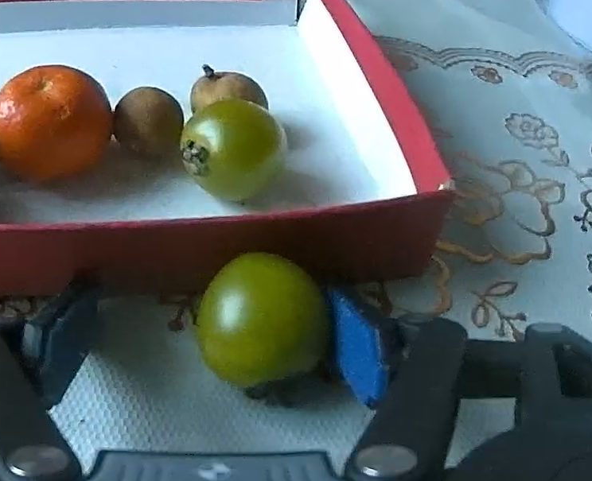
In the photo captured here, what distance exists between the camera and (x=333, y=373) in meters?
0.162

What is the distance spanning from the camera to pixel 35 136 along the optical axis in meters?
0.178

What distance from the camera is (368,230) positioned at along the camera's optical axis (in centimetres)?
16.7

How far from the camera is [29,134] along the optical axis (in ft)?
0.581

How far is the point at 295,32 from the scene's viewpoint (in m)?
0.304

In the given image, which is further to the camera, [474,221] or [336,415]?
[474,221]

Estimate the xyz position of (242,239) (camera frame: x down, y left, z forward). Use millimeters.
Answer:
(0, 14, 156)

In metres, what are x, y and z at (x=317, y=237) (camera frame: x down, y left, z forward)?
(-0.001, -0.006, 0.163)

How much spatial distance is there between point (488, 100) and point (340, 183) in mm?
119

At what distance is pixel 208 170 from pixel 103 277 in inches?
2.02

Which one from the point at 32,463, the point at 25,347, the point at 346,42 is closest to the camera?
the point at 32,463

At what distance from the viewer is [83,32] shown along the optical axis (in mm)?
276

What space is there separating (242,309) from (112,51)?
0.185m

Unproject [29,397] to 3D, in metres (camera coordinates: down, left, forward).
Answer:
(0.023, 0.037, 0.076)

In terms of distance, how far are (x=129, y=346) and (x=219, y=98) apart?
0.099 m

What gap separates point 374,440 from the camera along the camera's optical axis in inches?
2.83

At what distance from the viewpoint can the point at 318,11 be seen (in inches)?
11.29

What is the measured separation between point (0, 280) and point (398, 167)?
0.135 m

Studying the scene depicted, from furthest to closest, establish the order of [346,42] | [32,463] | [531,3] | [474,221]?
[531,3] > [346,42] > [474,221] > [32,463]

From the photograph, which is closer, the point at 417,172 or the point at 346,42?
the point at 417,172

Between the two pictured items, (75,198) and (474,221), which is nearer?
(75,198)

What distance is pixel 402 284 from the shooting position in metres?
0.190

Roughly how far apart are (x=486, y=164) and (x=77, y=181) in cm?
16.6
